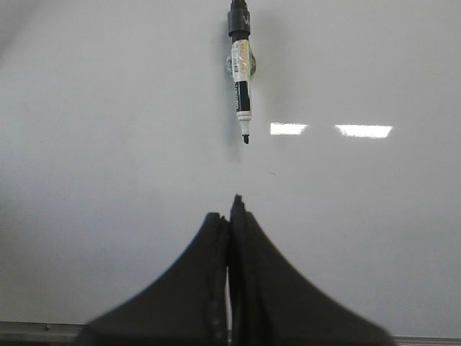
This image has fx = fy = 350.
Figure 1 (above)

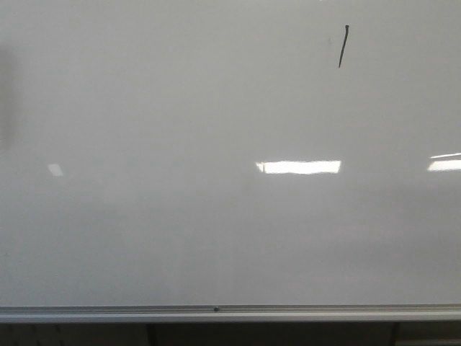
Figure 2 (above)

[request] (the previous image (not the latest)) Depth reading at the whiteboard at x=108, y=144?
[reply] 35.9 cm
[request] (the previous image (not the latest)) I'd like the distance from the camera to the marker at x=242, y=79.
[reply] 32.9 cm
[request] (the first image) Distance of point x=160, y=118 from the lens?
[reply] 35.7 cm
